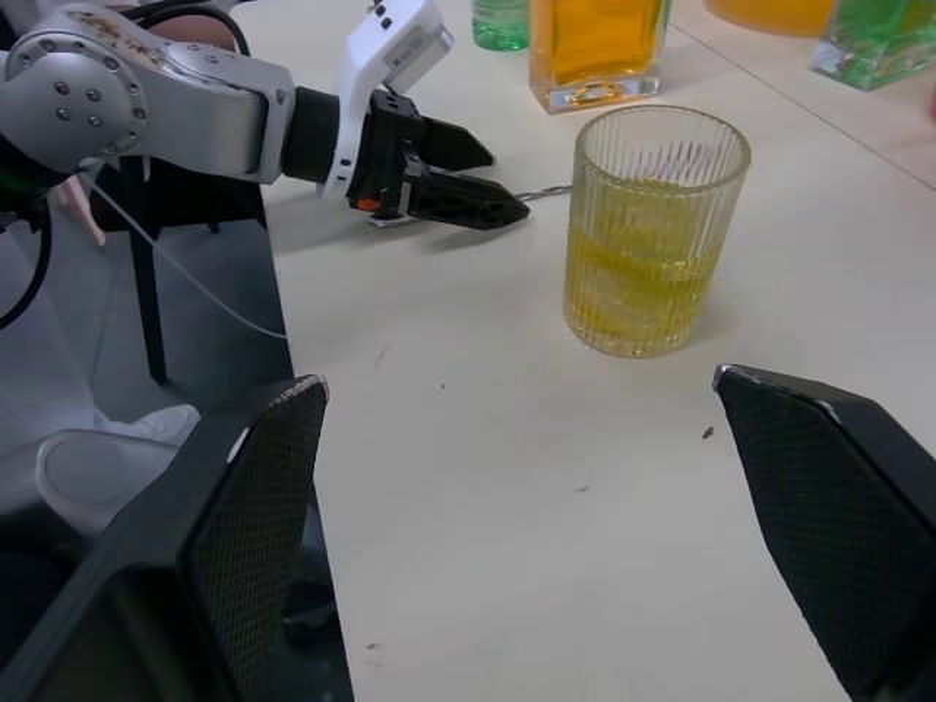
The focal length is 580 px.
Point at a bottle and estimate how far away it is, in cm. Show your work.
Location: (595, 50)
Edges: (531, 57), (660, 57)
Apparent size = 660 - 531 = 129 px
Actual size: about 10.0 cm
Depth = focal length * actual size / apparent size = 580 * 10.0 / 129 = 45.0 cm
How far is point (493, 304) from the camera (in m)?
0.308
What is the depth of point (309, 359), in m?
0.290
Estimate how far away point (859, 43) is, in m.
0.430
